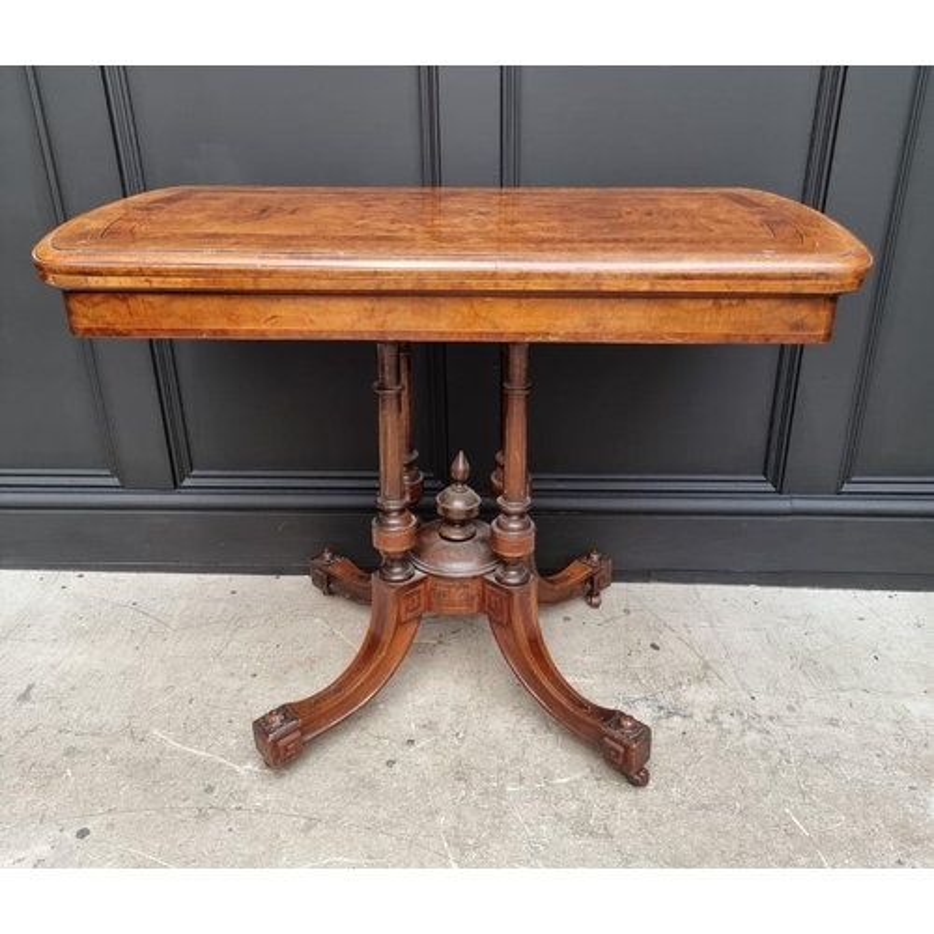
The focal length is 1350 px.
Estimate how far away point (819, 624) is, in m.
1.844
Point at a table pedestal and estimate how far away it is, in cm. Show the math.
Position in the image: (456, 581)
Endpoints: (404, 346), (632, 783)
Size in the image = √((632 - 404)² + (783 - 346)²) = 493 px
Real size ≈ 59.4 cm
Depth = focal length · real size / size in the image = 1350 · 59.4 / 493 = 162.7 cm
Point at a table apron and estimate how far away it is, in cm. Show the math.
Position in the image: (458, 320)
Endpoints: (71, 314), (828, 320)
Size in the image = √((828 - 71)² + (320 - 314)²) = 757 px
Real size ≈ 75.2 cm
Depth = focal length · real size / size in the image = 1350 · 75.2 / 757 = 134.1 cm
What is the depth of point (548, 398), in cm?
186.7
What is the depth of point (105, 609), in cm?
188.1
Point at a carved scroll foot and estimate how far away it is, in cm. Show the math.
Position in the image: (553, 684)
Endpoints: (486, 578), (647, 781)
Size in the image = √((647 - 486)² + (781 - 578)²) = 259 px
Real size ≈ 31.1 cm
Depth = focal length · real size / size in the image = 1350 · 31.1 / 259 = 162.1 cm
